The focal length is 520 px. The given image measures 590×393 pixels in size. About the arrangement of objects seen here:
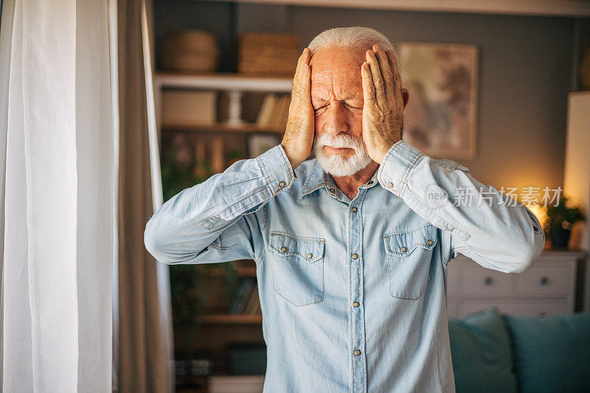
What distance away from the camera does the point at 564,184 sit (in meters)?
4.29

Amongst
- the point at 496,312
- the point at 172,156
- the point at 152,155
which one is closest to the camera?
the point at 152,155

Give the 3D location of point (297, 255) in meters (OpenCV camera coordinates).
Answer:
(0.01, 0.14, 1.25)

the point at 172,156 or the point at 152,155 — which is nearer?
the point at 152,155

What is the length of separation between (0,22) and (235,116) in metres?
2.56

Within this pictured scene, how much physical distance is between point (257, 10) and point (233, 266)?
189 cm

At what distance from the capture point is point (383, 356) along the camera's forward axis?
118 cm

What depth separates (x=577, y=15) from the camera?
4.23 meters

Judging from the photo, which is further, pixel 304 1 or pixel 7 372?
pixel 304 1

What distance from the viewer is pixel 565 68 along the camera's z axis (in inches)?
171

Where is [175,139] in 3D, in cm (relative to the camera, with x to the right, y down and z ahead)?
(-87, -41, 376)

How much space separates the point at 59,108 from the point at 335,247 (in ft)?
2.39

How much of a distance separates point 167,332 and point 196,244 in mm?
1283

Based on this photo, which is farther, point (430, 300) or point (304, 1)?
point (304, 1)

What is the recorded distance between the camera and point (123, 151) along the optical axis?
189 cm

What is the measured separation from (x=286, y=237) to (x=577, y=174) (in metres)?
3.57

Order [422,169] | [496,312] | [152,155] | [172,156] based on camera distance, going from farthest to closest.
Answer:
[172,156]
[496,312]
[152,155]
[422,169]

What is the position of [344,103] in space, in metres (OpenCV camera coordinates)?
(0.12, -0.22, 1.24)

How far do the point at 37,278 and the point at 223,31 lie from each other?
315cm

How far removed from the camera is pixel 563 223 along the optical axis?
12.9 ft

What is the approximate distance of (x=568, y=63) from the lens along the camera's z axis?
436 centimetres

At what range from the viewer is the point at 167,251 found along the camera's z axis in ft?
3.95

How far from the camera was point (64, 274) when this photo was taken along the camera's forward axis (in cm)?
123
